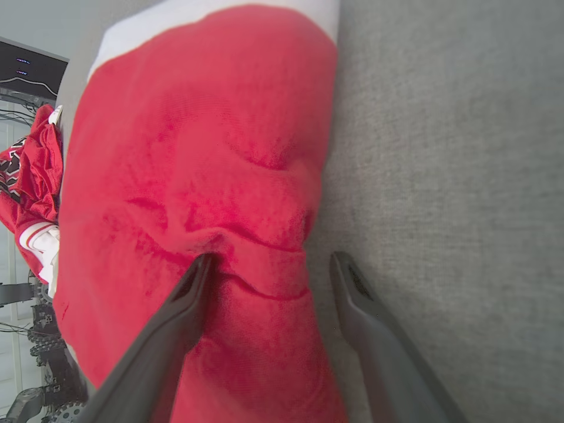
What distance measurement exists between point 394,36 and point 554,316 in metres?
0.07

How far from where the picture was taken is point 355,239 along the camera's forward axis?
0.263 ft

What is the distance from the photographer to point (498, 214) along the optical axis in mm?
58

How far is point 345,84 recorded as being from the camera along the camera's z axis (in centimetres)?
8.3

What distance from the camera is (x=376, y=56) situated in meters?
0.08

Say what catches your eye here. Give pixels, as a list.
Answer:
- red cloth (198, 175)

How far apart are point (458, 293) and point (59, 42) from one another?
108.0cm

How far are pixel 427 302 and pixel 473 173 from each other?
0.03 meters

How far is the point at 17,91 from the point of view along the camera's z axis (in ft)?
3.98

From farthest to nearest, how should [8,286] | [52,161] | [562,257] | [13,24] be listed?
[8,286] > [13,24] > [52,161] > [562,257]

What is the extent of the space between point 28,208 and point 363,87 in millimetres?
437

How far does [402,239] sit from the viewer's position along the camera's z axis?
2.76 inches

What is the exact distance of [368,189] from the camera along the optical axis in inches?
3.02

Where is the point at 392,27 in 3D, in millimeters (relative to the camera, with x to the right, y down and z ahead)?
(27, -45, 75)

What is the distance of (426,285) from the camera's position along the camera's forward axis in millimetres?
66

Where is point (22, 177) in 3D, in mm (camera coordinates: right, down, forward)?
(-332, -45, 348)

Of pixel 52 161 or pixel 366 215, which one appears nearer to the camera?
pixel 366 215

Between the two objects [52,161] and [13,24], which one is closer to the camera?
[52,161]
